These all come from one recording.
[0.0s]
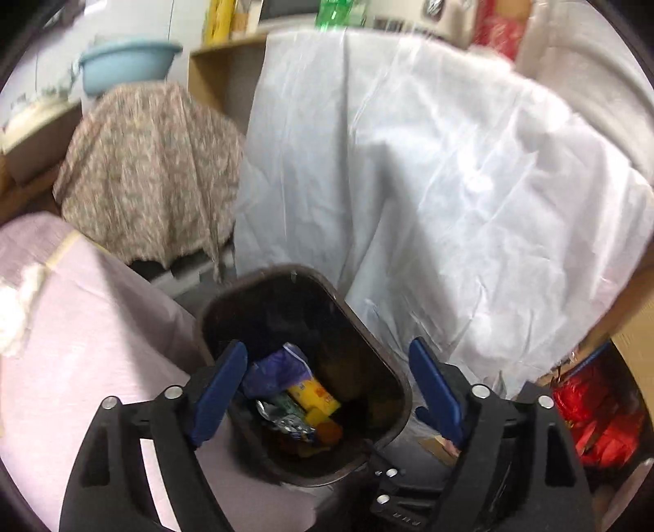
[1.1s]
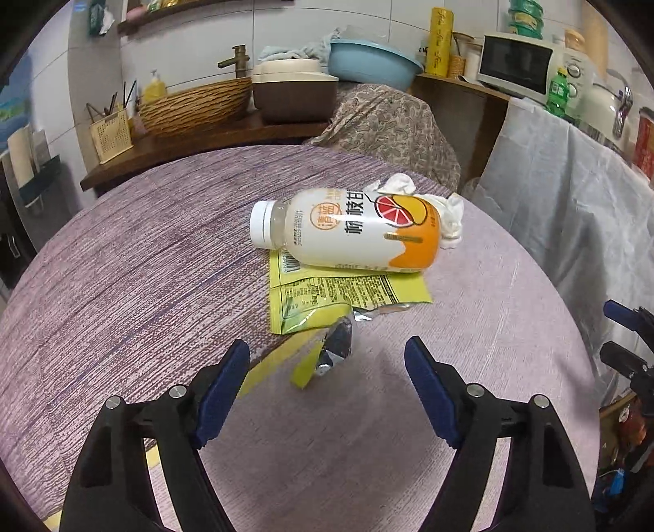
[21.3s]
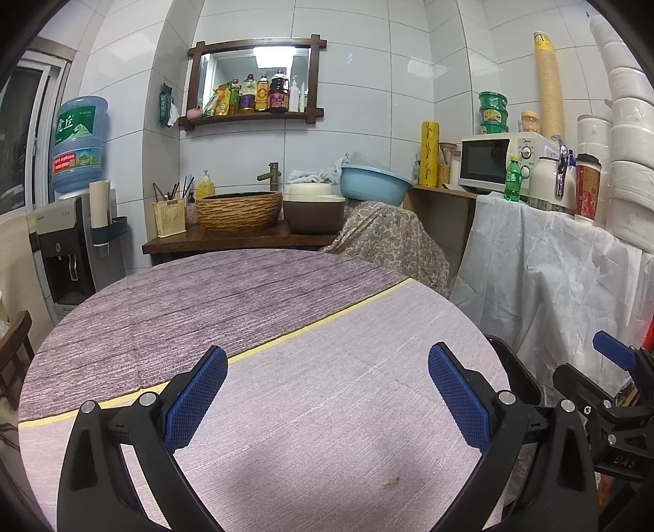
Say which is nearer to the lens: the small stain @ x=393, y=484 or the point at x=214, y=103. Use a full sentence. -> Checking the small stain @ x=393, y=484 against the point at x=214, y=103, the one with less depth is the small stain @ x=393, y=484.
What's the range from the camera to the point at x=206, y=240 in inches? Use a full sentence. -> The distance from the camera to the point at x=206, y=240 is 34 inches.
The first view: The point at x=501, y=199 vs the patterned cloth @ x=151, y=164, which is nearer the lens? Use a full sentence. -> Between the patterned cloth @ x=151, y=164 and the point at x=501, y=199, the nearer to the camera turns out to be the point at x=501, y=199.
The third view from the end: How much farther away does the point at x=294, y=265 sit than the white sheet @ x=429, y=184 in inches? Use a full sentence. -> Relative to the camera, the point at x=294, y=265 is deeper than the white sheet @ x=429, y=184 by 6 inches.
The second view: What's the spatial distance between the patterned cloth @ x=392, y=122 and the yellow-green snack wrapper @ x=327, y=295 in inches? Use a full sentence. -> The distance from the patterned cloth @ x=392, y=122 to the yellow-green snack wrapper @ x=327, y=295 is 26 inches.
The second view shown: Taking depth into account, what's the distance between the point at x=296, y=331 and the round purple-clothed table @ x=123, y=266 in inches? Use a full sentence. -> The actual distance between the point at x=296, y=331 and the round purple-clothed table @ x=123, y=266 is close to 8 inches.
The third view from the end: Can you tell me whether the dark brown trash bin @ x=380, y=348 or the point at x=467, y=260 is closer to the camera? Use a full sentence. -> The dark brown trash bin @ x=380, y=348 and the point at x=467, y=260 differ in depth, and the closer of them is the point at x=467, y=260.
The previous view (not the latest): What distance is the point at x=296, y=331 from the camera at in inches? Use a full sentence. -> In camera coordinates, the point at x=296, y=331 has a depth of 7 inches.
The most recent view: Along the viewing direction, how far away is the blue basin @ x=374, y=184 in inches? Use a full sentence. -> The z-distance from the camera to the blue basin @ x=374, y=184 is 38 inches.
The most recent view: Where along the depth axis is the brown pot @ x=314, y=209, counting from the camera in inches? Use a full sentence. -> Relative to the camera, the brown pot @ x=314, y=209 sits at a depth of 34 inches.
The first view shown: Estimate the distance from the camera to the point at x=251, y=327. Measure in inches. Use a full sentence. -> The point at x=251, y=327 has a depth from the camera of 17 inches.
